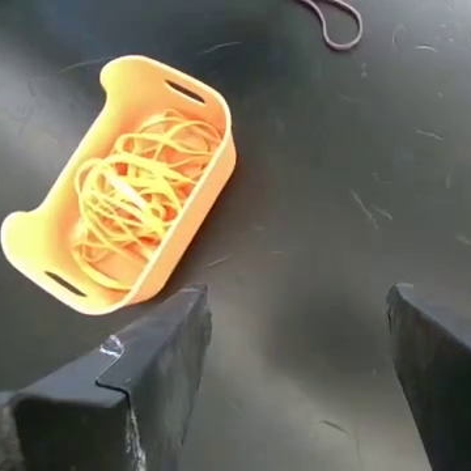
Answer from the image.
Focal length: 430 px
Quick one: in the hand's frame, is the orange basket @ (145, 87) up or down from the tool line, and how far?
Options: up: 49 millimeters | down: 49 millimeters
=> up: 49 millimeters
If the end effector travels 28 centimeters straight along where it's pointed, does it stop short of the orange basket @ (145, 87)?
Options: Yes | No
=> No
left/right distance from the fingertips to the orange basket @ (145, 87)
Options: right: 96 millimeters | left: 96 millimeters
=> left: 96 millimeters
